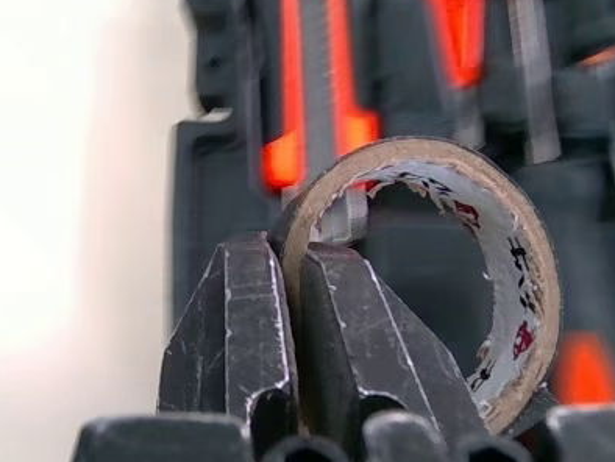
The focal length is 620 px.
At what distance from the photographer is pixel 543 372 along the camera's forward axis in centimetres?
10.1

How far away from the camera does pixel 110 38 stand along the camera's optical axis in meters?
0.18

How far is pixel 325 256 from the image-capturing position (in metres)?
0.09

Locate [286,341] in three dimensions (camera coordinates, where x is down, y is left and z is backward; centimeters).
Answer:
(1.2, 0.2, -6.7)

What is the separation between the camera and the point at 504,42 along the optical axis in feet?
0.58

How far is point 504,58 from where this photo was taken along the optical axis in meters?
0.17

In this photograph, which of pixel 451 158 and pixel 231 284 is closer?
pixel 231 284

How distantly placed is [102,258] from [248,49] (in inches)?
2.67

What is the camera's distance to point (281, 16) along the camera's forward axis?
0.17 m

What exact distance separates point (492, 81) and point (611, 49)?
0.119 ft

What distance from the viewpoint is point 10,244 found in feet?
0.52

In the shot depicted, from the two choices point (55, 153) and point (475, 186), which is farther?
point (55, 153)

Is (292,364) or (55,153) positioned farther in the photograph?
(55,153)

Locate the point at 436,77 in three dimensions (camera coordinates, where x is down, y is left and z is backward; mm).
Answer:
(-41, -34, -169)

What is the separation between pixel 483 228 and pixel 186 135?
0.240ft

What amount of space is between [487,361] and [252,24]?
109 millimetres

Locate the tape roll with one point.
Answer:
(459,266)

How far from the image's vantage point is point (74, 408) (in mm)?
143
